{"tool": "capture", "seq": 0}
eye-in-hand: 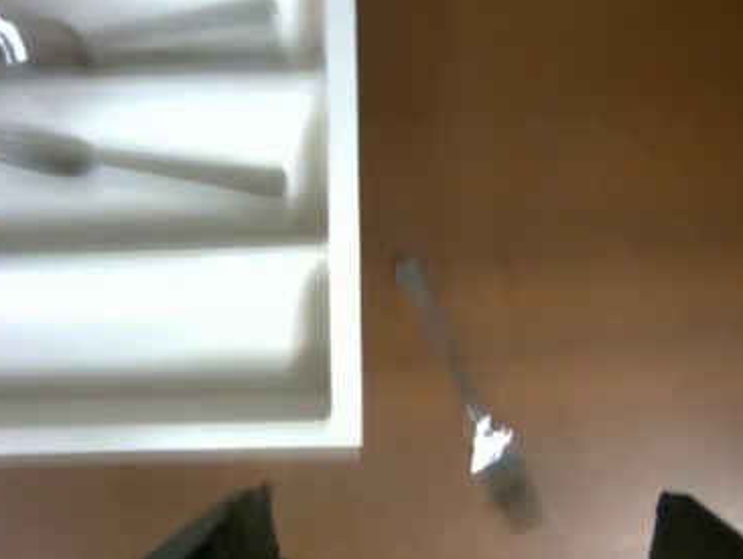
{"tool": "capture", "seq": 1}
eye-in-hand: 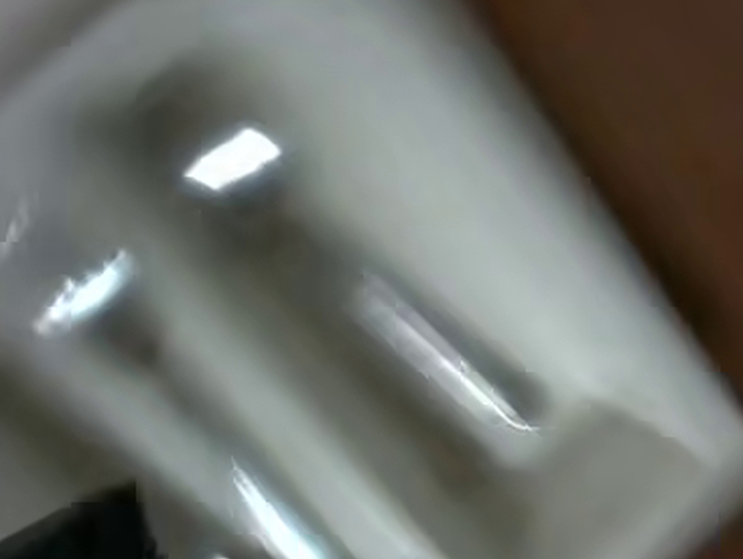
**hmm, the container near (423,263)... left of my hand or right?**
Should be left.

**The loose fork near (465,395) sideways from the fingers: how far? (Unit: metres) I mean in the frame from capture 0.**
For the loose fork near (465,395): 0.005 m to the right.

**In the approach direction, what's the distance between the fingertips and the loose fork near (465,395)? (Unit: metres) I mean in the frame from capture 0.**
0.294 m forward.

